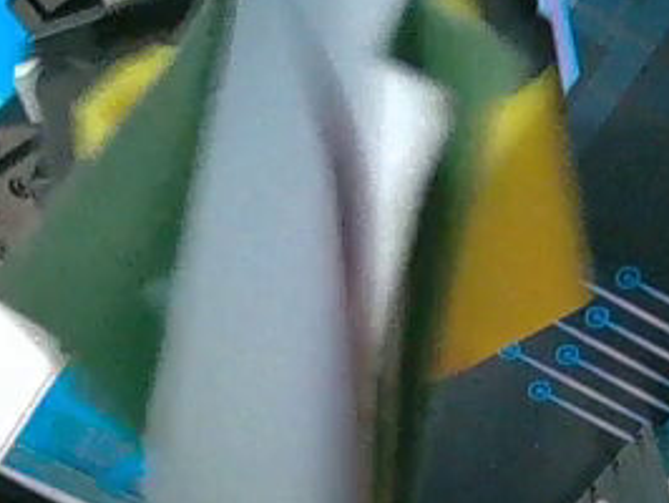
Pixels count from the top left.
Quick one: point [104, 446] or point [635, 207], which is farther out from the camera? Answer in JSON.
=> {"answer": "point [104, 446]"}
What's the distance to point [466, 383] from the camera position? Use inches. Round it. Answer in JSON.
=> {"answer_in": 29}
What's the camera's distance to point [624, 388]? Use inches. Round it. Answer in JSON.
=> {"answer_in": 28}
Report the depth value at point [476, 501]. Use inches. Round it. Answer in JSON.
=> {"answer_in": 31}
Is point [471, 391] nearer than 20 inches to the camera or not? Answer in JSON.
=> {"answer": false}
